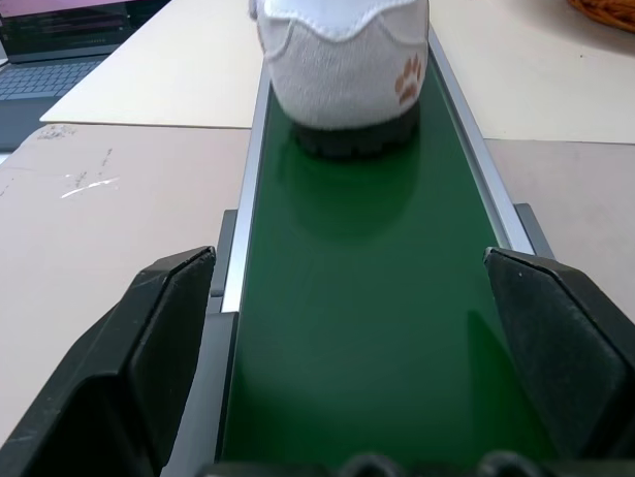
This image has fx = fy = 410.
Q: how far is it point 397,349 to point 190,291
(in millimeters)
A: 52 mm.
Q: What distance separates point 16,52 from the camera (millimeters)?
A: 650 mm.
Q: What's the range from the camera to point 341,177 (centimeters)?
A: 14.6 cm.
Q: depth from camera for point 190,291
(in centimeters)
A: 8.6 cm.
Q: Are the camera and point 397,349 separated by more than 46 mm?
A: Yes.
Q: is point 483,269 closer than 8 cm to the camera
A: No.
